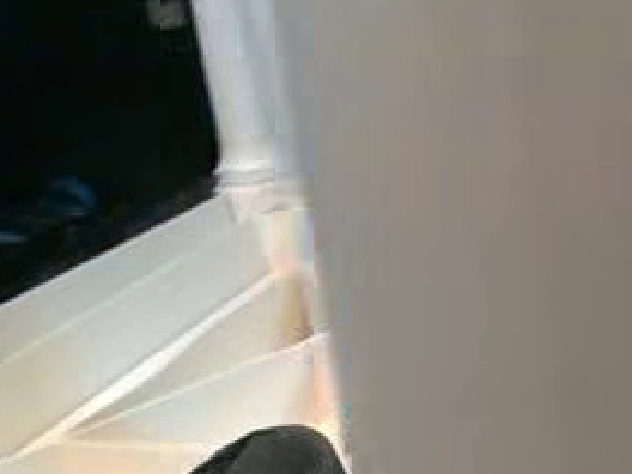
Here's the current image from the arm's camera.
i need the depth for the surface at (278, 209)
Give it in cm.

Approximately 75.9 cm

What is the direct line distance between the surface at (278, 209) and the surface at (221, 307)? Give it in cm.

Approximately 19.4 cm

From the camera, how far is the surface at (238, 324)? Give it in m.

Approximately 0.553 m

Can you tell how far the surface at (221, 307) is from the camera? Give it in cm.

Approximately 57.7 cm

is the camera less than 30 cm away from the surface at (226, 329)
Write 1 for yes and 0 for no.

0

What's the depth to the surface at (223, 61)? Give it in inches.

Approximately 29.9 in

